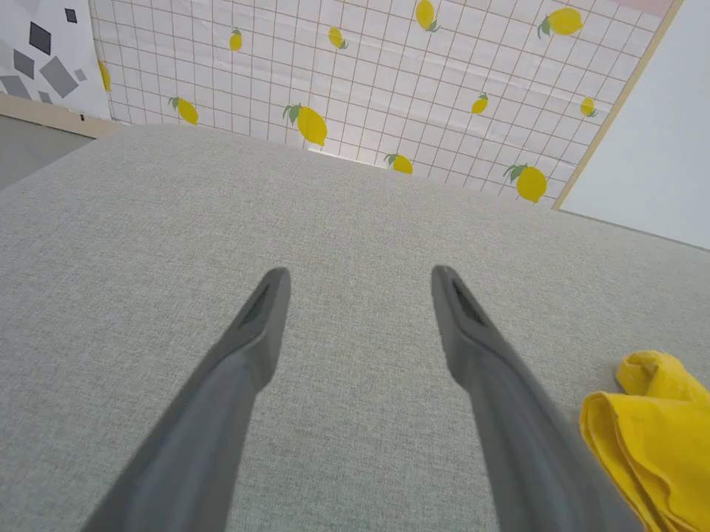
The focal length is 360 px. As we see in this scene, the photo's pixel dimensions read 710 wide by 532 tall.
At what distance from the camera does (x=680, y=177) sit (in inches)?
40.67

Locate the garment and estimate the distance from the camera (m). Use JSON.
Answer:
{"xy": [696, 435], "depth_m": 0.185}

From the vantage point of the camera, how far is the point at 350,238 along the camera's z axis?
30.4 cm

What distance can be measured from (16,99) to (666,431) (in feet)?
4.832

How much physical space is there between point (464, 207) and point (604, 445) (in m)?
0.260

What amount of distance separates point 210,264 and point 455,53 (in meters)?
0.759

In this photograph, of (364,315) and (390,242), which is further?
(390,242)

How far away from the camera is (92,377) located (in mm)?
183

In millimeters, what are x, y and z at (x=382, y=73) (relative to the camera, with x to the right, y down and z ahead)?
(64, -442, 806)

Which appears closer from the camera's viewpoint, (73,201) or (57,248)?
(57,248)

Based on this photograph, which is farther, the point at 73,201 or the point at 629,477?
the point at 73,201

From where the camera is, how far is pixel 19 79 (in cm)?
90.8

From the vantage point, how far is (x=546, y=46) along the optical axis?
0.733 meters

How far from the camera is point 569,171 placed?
891 millimetres

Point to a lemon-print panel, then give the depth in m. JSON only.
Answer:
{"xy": [393, 80], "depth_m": 0.814}

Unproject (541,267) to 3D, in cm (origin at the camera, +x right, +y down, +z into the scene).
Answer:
(16.8, 0.1, 32.7)

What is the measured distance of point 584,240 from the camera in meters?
0.396

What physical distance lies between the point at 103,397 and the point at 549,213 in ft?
1.558

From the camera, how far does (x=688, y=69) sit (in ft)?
2.819
